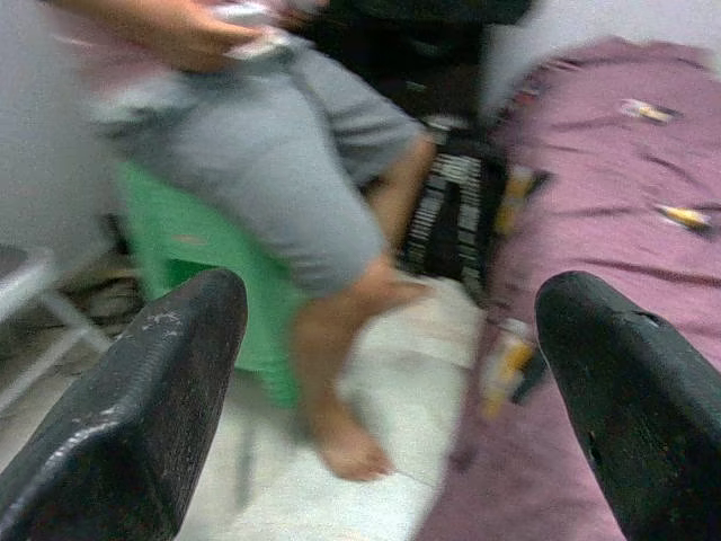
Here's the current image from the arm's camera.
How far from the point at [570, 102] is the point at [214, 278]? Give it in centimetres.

Roughly 109.8 centimetres.

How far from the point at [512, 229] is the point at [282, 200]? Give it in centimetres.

Roughly 43.4 centimetres.

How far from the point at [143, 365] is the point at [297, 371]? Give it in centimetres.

Roughly 72.1 centimetres.

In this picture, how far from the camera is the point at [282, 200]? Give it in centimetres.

I'd say 61.9 centimetres.

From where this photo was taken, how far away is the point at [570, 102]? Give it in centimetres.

Looks like 100.2 centimetres.

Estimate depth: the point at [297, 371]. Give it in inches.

That's 30.0 inches.

